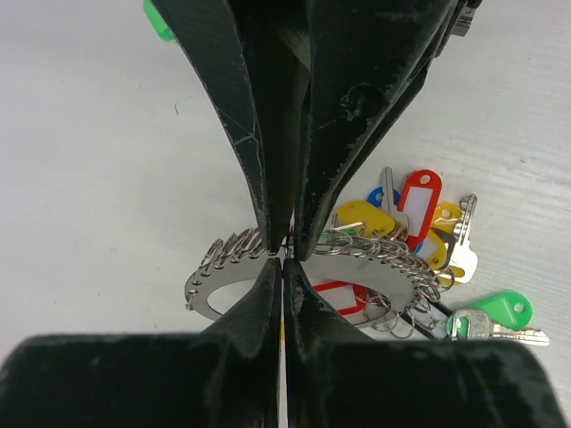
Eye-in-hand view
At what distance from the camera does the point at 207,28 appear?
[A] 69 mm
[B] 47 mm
A
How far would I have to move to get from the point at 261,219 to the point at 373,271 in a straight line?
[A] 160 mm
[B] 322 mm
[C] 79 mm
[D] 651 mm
C
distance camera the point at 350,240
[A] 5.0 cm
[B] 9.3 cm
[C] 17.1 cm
C
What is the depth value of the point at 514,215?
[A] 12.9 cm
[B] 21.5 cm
B
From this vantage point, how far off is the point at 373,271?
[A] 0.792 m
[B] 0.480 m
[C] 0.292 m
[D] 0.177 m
D
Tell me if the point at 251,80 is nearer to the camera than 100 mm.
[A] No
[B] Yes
B
